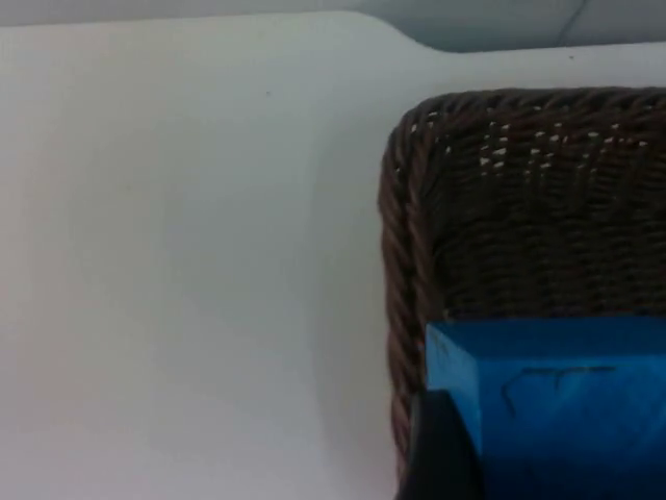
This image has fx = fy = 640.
Query: What's the camera depth reading for the blue cube located at (558,406) in cm?
Result: Looks like 9.4cm.
Query: how far between point (457,480) and the blue cube located at (558,406)
Give it in cm.
Result: Approximately 2.3cm.
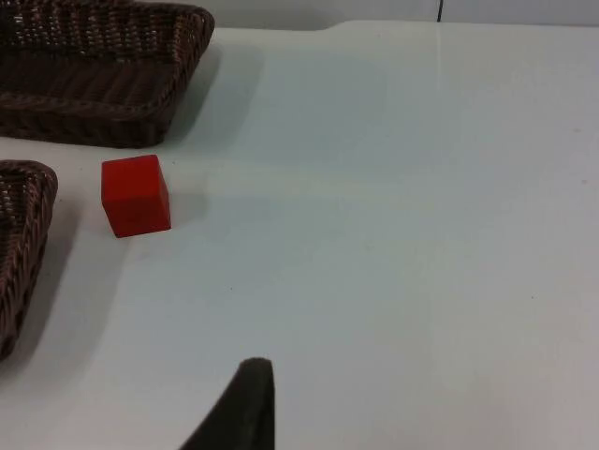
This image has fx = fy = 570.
Query: What's the camera depth reading for the white table located at (393,206) in cm?
Result: Looks like 51.9cm.
Query: how far between point (140,402) and point (122,231)
Give it in cm.
Result: Approximately 16.0cm.
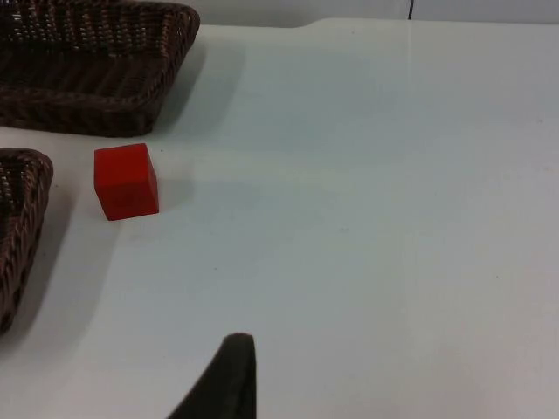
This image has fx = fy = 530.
Query: What's the camera depth reading for point (170,192) in cm?
Result: Looks like 52.7cm.
Query: how far between point (534,355) and point (170,192)
Give it in cm.
Result: Approximately 34.9cm.
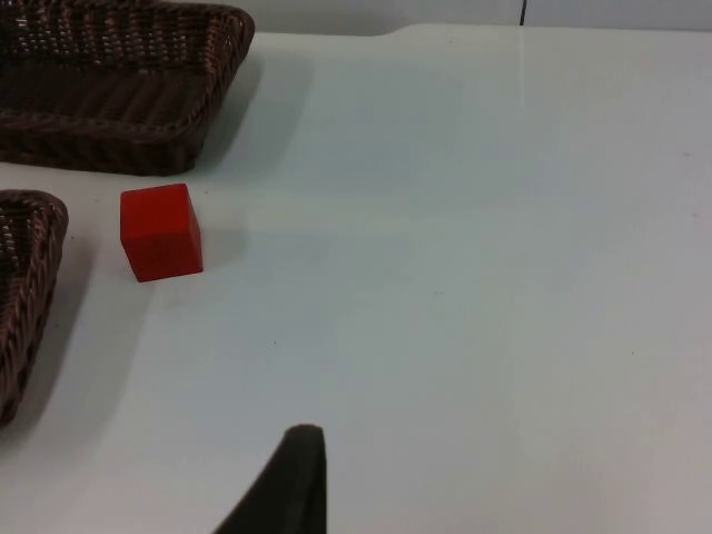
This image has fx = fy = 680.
Query: What's the camera depth reading for the red plain-faced cube located at (161,231) in cm?
Result: Looks like 46.9cm.
Query: how far between the red plain-faced cube located at (161,231) and point (378,514)
Give it in cm.
Result: Approximately 23.7cm.
